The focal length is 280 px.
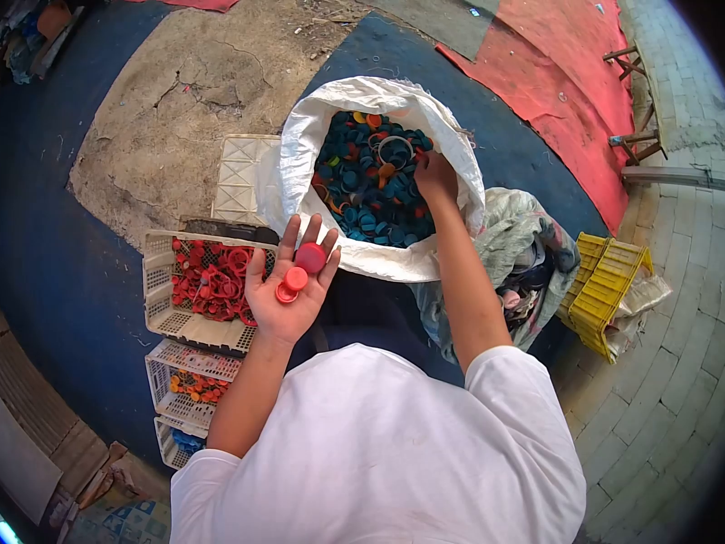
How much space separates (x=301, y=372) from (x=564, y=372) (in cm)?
212.1

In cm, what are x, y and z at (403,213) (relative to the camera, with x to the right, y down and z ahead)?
(9.7, -13.7, 63.9)

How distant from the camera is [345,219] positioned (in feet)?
2.020

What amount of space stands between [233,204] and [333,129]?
542 mm

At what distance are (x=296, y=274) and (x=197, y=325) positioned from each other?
0.709 metres

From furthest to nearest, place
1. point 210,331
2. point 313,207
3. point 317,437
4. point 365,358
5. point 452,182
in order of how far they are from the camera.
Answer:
point 210,331, point 313,207, point 452,182, point 365,358, point 317,437

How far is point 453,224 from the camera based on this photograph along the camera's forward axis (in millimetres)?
443

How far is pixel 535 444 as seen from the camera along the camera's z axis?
181 millimetres

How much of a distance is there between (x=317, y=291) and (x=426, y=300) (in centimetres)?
52.9

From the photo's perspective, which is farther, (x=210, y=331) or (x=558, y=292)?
(x=210, y=331)

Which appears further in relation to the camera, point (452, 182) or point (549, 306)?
point (549, 306)

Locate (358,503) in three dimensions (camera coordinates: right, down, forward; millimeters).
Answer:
(2, 183, 164)

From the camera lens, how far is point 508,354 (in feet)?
1.016

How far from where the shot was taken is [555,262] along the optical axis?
79.5 cm

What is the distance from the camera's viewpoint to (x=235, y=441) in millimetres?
328

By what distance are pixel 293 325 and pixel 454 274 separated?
252 millimetres

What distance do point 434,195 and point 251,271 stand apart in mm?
328

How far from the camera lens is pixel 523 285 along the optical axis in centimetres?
84.2

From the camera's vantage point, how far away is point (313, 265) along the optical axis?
0.363 m

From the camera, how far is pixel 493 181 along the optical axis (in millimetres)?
1448

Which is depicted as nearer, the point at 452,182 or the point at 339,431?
the point at 339,431

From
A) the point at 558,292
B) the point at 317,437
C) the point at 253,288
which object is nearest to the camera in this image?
the point at 317,437

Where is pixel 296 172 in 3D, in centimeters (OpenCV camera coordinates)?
(-9.3, -14.2, 37.3)
